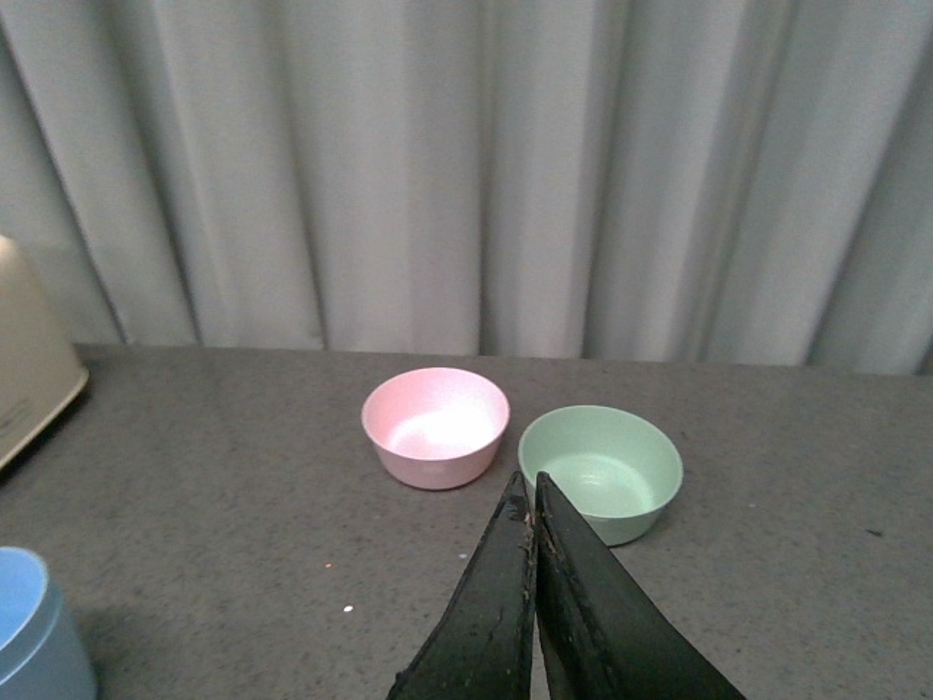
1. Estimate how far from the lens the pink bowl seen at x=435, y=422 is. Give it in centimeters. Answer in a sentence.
The pink bowl seen at x=435, y=422 appears at a camera distance of 52.9 centimeters.
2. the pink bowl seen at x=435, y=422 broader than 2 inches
yes
